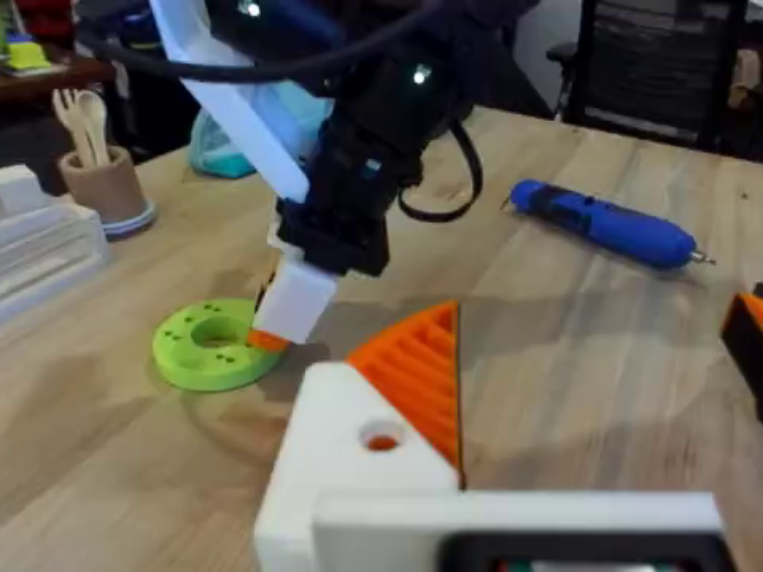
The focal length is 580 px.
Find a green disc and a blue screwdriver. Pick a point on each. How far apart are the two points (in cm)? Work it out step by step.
Green disc: at (205, 358), depth ≈ 39.7 cm
Blue screwdriver: at (642, 237), depth ≈ 57.2 cm
Difference in the image plane ≈ 37.0 cm
Depth difference = 57.2 - 39.7 = 17.5 cm
Distance = sqrt(difference in the image plane^2 + depth difference^2) = sqrt(37.0^2 + 17.5^2) = 40.9 cm
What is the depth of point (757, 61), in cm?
167.2
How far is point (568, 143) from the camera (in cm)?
87.9
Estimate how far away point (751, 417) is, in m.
0.418
